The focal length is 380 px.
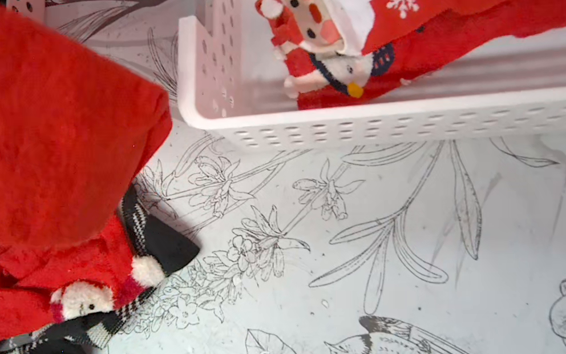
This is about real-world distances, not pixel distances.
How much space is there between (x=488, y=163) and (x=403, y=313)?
102mm

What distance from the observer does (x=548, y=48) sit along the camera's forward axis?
26.2 centimetres

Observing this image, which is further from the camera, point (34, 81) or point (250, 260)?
point (250, 260)

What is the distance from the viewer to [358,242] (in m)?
0.259

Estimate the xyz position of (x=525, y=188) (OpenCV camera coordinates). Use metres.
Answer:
(0.143, 0.006, 0.253)

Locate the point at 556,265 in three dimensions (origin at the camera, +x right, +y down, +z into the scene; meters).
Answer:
(0.152, 0.046, 0.243)

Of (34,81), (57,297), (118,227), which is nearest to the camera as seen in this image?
(34,81)

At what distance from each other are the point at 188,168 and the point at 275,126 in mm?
111

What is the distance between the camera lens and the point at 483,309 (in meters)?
0.243

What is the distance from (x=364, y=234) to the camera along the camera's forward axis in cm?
25.9

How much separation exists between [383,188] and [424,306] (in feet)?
0.232

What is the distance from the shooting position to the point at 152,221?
0.261 metres

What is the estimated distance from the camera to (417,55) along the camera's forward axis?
0.254 m

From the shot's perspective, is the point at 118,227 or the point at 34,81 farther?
the point at 118,227

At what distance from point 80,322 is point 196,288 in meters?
0.077

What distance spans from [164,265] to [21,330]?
0.320 ft

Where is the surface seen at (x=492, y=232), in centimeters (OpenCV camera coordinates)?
(12.2, 3.1, 25.0)

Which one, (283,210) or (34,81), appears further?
(283,210)

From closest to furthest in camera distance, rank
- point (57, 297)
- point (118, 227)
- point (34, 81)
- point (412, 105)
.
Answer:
point (34, 81), point (412, 105), point (57, 297), point (118, 227)

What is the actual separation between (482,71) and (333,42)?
96mm

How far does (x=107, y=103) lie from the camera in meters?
0.147

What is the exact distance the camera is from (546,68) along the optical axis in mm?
260

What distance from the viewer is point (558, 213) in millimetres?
248
